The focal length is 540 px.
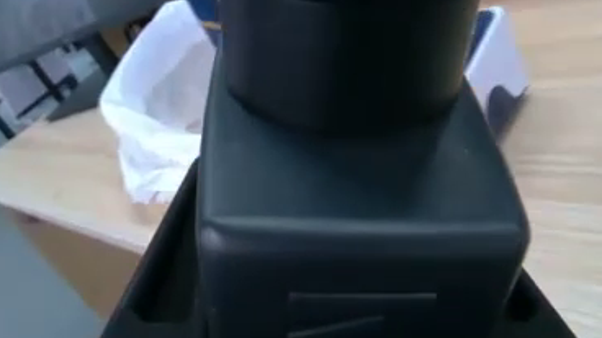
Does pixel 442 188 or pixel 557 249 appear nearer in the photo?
pixel 442 188

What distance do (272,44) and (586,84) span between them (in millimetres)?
359

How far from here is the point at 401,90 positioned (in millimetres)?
66

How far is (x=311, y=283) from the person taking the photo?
6.0 centimetres

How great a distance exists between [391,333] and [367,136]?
0.081ft

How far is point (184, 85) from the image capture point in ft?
2.013

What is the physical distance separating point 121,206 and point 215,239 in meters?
0.527

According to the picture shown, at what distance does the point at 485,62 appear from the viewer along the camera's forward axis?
1.136 feet

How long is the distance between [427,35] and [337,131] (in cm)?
1.6

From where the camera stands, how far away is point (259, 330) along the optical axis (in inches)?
2.54

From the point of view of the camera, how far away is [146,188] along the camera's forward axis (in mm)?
478

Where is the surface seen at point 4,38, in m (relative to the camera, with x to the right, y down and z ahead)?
(-0.570, -0.250, 1.004)

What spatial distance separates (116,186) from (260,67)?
569 millimetres

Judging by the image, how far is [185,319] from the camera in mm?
80

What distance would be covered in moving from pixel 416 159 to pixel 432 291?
16mm

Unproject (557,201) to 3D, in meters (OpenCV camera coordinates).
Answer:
(0.139, 0.018, 0.298)

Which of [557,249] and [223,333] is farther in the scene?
[557,249]

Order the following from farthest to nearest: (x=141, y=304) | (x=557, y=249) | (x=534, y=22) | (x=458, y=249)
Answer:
(x=534, y=22) → (x=557, y=249) → (x=141, y=304) → (x=458, y=249)

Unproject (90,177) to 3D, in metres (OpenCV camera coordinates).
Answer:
(-0.267, 0.011, 0.665)

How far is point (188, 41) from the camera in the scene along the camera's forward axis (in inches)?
24.13

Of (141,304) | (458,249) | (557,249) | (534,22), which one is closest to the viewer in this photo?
(458,249)

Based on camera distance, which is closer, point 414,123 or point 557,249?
point 414,123

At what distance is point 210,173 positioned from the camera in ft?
0.208
